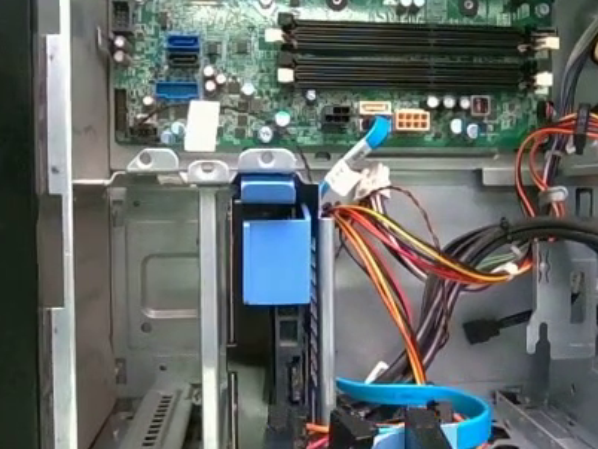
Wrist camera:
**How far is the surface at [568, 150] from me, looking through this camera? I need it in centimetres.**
32 centimetres.

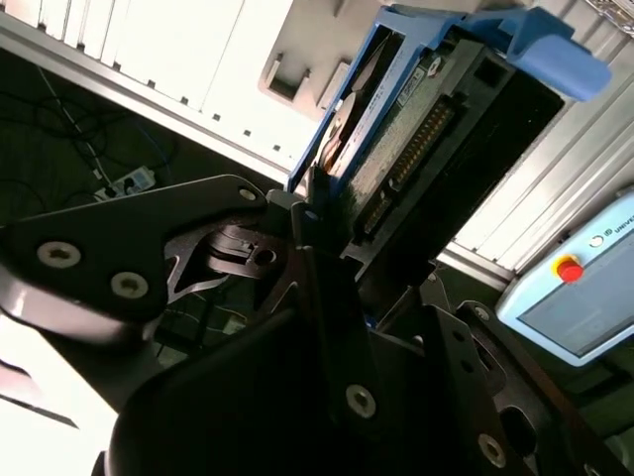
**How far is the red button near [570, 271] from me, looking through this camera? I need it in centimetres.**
53 centimetres.

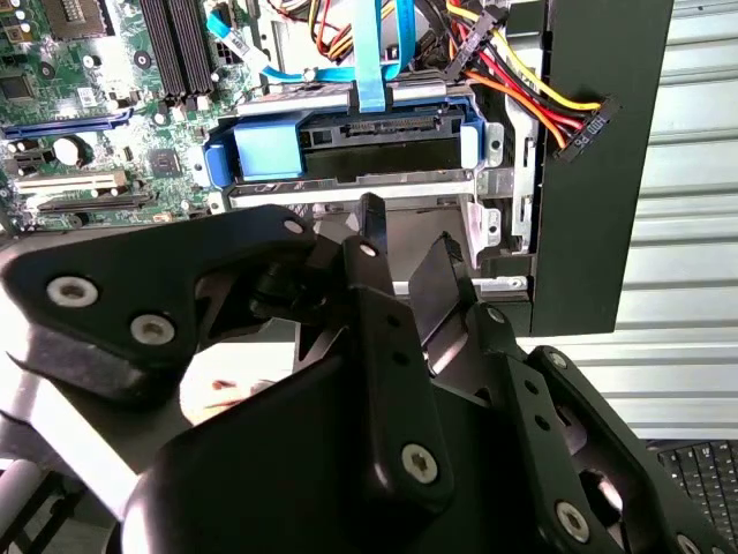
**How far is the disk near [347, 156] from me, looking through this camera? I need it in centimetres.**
19 centimetres.

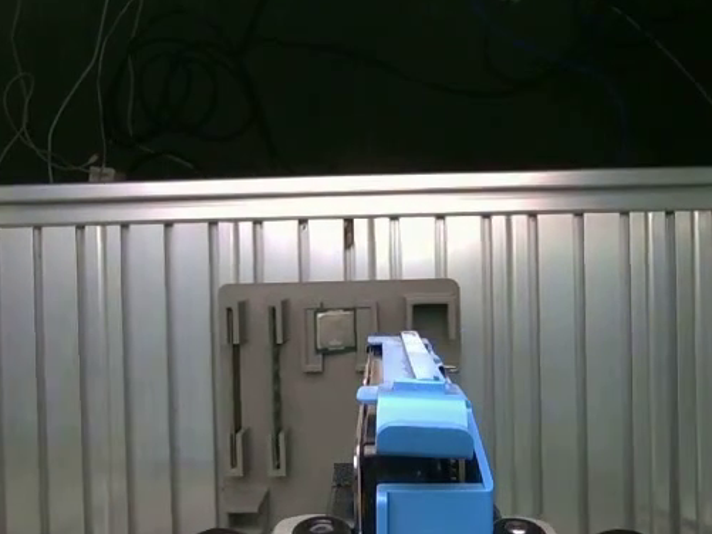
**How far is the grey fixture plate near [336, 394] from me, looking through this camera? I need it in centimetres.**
48 centimetres.

